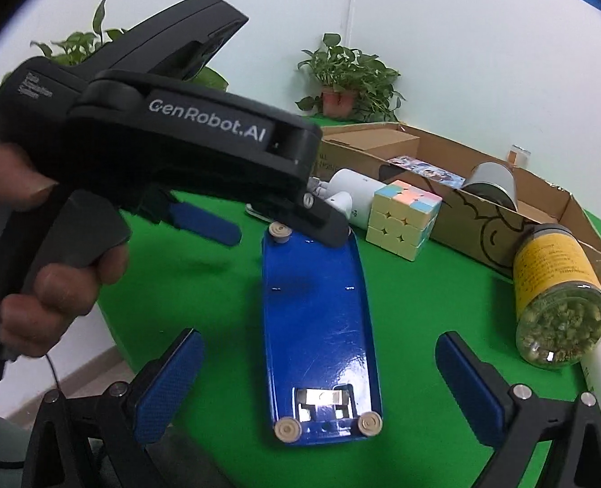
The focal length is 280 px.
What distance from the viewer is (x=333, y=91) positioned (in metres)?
0.967

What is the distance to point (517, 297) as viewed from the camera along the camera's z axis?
0.573 ft

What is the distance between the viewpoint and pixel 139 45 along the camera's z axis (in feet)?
0.228

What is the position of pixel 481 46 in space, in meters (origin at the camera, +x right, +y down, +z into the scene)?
(0.687, -0.781, 0.676)

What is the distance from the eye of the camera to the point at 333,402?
11.8 centimetres

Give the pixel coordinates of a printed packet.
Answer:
[428,172]

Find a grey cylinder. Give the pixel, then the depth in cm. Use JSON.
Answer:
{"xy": [493, 183], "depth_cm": 24.0}

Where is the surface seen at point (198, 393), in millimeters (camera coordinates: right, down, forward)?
(-62, 88, 138)

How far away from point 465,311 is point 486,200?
117mm

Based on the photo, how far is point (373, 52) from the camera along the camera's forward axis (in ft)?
3.222

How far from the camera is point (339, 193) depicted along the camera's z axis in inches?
10.91

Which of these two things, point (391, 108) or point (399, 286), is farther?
point (391, 108)

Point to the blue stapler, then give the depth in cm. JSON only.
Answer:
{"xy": [318, 334], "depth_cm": 14.4}

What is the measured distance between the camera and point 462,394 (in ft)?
0.249

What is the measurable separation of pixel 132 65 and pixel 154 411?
118 millimetres

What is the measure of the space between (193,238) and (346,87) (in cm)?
97.2

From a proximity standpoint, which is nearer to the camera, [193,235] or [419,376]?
[419,376]

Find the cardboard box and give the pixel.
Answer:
(576, 226)

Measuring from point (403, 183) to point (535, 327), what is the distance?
0.199 m

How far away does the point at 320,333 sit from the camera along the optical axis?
144mm

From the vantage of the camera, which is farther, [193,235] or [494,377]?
[193,235]

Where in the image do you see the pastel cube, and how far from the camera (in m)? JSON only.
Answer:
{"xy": [401, 219], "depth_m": 0.242}
